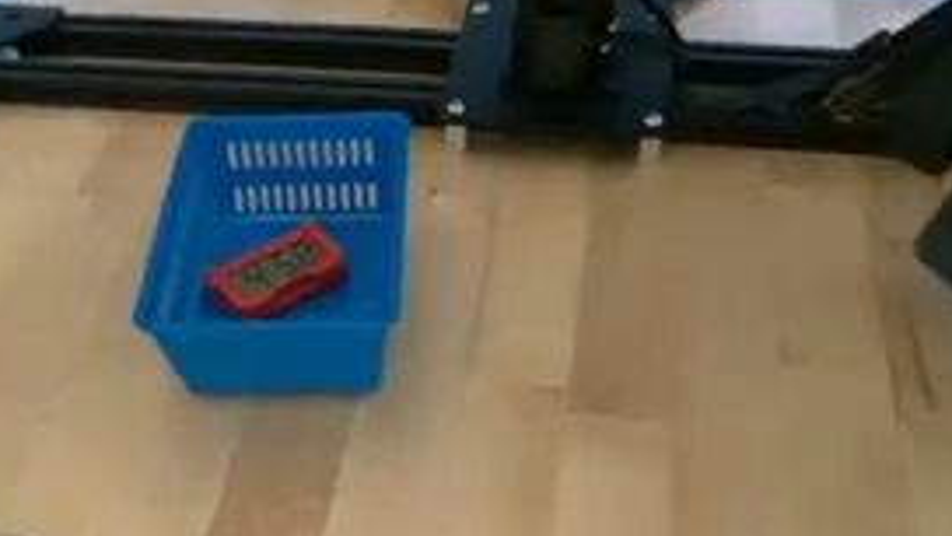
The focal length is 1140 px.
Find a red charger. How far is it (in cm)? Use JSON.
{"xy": [288, 268], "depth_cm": 55.7}
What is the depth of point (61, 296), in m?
0.58
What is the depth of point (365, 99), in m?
0.66
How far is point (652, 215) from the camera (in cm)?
58.9
